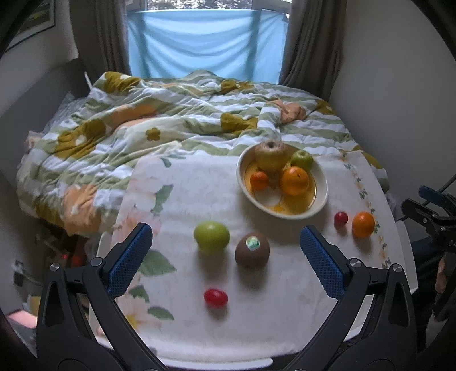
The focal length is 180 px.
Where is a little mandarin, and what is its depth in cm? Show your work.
Location: (259, 180)
Endpoints: (259, 171), (259, 191)
Apparent span = 191 - 171 = 20 px
True span ≈ 3.8 cm
Distance from the camera = focal length × true span / apparent span = 180 × 3.8 / 20 = 34.2 cm
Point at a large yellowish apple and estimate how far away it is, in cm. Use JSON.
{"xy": [270, 155], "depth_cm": 33.0}
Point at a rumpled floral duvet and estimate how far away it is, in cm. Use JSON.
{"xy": [171, 122], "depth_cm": 71.4}
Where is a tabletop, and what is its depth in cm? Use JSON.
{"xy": [285, 314], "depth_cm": 19.9}
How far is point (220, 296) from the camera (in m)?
0.20
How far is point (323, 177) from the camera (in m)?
0.34
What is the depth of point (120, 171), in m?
0.59
